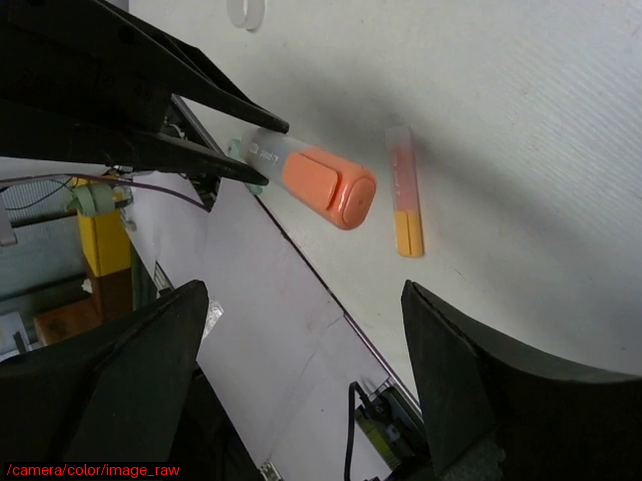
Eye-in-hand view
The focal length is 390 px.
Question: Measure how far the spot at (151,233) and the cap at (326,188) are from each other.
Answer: 95.8 cm

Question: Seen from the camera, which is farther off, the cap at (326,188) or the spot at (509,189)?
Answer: The spot at (509,189)

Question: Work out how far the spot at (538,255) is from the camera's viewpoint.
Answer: 28.5 cm

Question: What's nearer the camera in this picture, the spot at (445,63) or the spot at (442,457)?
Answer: The spot at (442,457)

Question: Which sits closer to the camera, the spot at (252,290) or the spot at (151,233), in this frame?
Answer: The spot at (252,290)

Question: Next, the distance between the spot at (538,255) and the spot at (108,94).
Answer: 28.9 cm

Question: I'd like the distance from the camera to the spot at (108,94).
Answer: 18.6 cm

